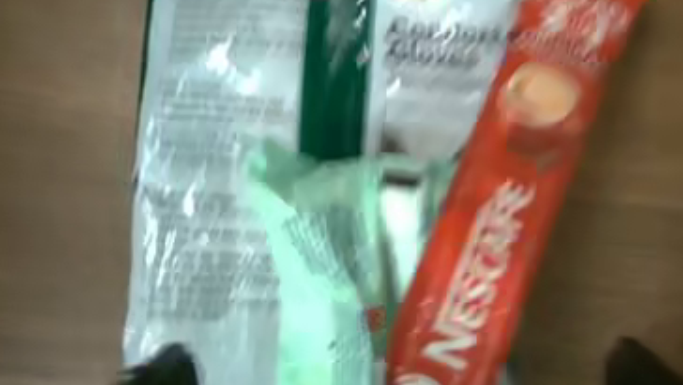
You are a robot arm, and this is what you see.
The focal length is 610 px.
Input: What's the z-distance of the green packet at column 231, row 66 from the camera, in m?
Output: 0.190 m
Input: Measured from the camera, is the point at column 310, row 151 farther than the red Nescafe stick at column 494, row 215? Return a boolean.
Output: True
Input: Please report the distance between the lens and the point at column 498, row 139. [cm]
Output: 15.9 cm
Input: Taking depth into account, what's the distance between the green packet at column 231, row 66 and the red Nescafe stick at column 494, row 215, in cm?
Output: 9.2 cm
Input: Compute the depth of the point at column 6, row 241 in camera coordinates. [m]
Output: 0.223 m
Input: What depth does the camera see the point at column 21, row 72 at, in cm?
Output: 21.9 cm
